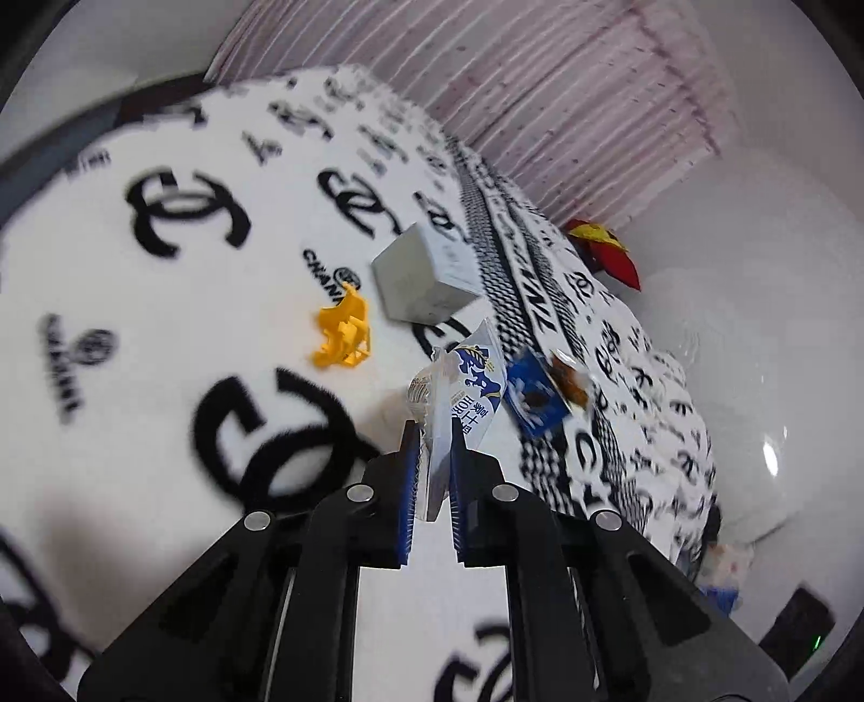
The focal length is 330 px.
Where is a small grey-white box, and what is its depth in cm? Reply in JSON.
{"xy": [424, 278], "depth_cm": 25.1}
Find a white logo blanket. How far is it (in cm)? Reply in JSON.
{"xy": [162, 303], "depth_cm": 13.8}
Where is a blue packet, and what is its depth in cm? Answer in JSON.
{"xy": [532, 397], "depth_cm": 31.5}
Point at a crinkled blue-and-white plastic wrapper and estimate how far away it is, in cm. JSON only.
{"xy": [470, 378], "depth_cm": 16.4}
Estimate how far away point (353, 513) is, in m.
0.067
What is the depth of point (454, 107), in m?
1.611
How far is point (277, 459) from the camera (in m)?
0.146
